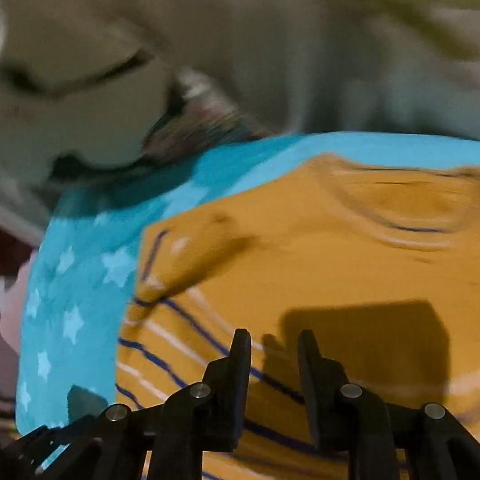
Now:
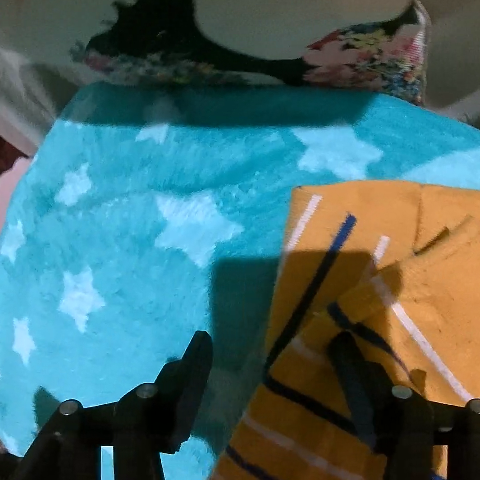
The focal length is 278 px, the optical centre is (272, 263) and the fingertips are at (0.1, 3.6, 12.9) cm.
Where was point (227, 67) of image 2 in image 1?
[120, 172]
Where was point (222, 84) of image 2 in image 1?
[126, 179]
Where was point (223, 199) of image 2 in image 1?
[130, 248]
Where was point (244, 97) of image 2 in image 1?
[139, 183]
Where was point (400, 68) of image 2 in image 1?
[206, 129]
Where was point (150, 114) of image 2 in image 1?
[99, 206]
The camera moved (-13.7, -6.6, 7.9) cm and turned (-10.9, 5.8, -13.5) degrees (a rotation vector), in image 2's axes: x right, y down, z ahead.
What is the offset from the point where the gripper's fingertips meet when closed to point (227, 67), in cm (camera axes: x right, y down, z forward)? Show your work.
Match in image 1: (120, 172)
Lens distortion: too large to triangulate
Depth by eye ≈ 14.2 cm
Right of the camera ≈ -2.9 cm
Down from the camera ≈ -12.4 cm
Offset = (right, down, depth) − fingertips = (-2.9, -12.4, 14.2) − (0.1, 3.6, 12.9) = (-3.0, -16.0, 1.3) cm
Would the fingertips close on that exact spot? no
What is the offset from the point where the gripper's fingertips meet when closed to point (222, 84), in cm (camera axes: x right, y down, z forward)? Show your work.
Match in image 1: (126, 179)
Lens distortion: too large to triangulate
Depth by eye ≈ 17.5 cm
Right of the camera ≈ -3.8 cm
Down from the camera ≈ -13.5 cm
Offset = (right, down, depth) − fingertips = (-3.8, -13.5, 17.5) − (0.1, 3.6, 12.9) = (-3.9, -17.1, 4.6) cm
Would the fingertips close on that exact spot? no
